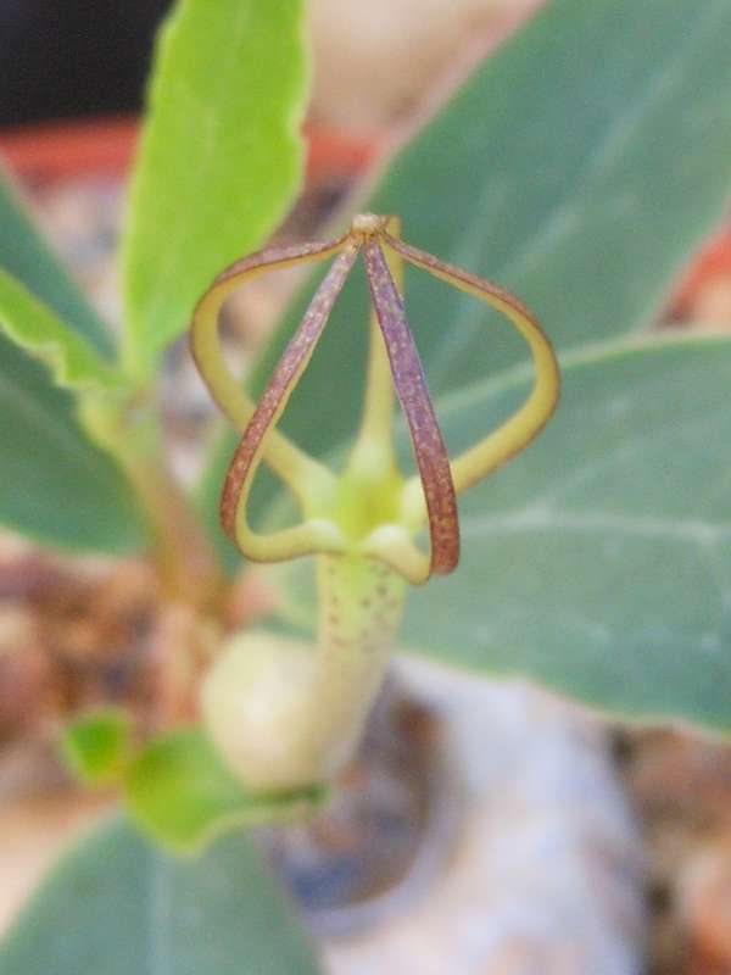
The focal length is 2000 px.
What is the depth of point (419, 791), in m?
0.154
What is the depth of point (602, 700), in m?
0.102
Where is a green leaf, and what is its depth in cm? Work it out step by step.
Position in the image: (197, 792)
Edge pixels: (127, 780), (310, 809)
Size in the image = sqrt((310 - 127)^2 + (809 - 780)^2) = 185 px
Real size: about 1.1 cm
Depth = focal length * real size / size in the image = 2000 * 1.1 / 185 = 11.9 cm
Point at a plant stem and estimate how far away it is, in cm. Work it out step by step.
Position in the image: (157, 497)
Edge pixels: (109, 397), (208, 605)
Size in the image = sqrt((208 - 109)^2 + (605 - 397)^2) = 230 px
Real size: about 1.4 cm
Depth = focal length * real size / size in the image = 2000 * 1.4 / 230 = 12.2 cm
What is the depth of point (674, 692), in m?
0.100
